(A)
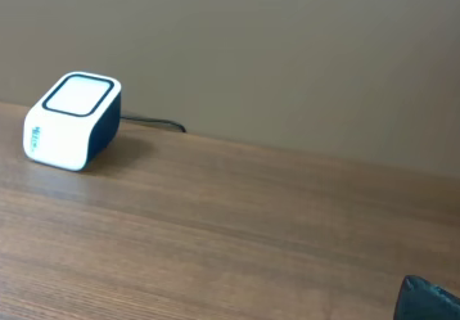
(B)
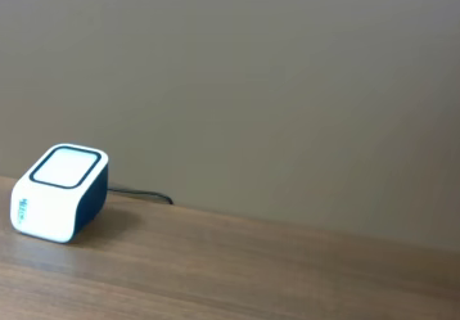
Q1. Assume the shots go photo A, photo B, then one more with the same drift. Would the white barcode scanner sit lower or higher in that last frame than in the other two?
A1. lower

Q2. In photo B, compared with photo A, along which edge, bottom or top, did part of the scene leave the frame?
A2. bottom

